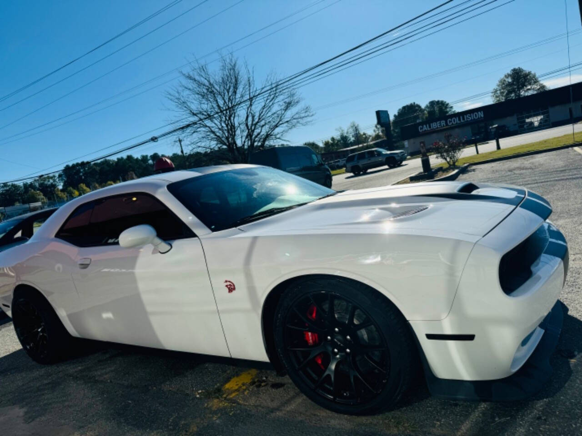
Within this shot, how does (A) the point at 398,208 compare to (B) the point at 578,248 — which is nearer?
(A) the point at 398,208

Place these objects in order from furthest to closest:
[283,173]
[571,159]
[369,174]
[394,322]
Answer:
1. [369,174]
2. [571,159]
3. [283,173]
4. [394,322]

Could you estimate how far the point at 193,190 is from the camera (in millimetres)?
2943

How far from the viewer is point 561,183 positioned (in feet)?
25.8

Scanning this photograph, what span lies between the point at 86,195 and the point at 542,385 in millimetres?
3365

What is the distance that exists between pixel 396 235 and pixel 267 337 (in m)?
0.96

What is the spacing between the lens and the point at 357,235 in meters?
1.99

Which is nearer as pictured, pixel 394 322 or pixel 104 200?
pixel 394 322

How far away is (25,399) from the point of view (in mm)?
3141

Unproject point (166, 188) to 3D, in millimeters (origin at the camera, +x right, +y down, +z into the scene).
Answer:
(-877, -210, 2893)

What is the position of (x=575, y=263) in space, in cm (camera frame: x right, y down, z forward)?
(255, 41, 368)

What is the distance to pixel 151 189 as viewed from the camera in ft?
9.57

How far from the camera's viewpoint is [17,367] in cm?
391

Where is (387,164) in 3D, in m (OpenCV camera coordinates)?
(7.04, -3.91, 30.05)

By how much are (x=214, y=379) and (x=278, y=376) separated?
515mm

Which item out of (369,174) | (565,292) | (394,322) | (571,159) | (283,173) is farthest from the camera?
(369,174)

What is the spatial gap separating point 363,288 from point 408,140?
6000cm

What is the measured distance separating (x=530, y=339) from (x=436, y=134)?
58577 mm

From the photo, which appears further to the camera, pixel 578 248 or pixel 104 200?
pixel 578 248

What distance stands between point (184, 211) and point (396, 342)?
1556 mm

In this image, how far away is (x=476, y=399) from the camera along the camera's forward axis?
1784 mm

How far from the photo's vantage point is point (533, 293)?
5.89 feet

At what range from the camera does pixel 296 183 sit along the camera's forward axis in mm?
3625
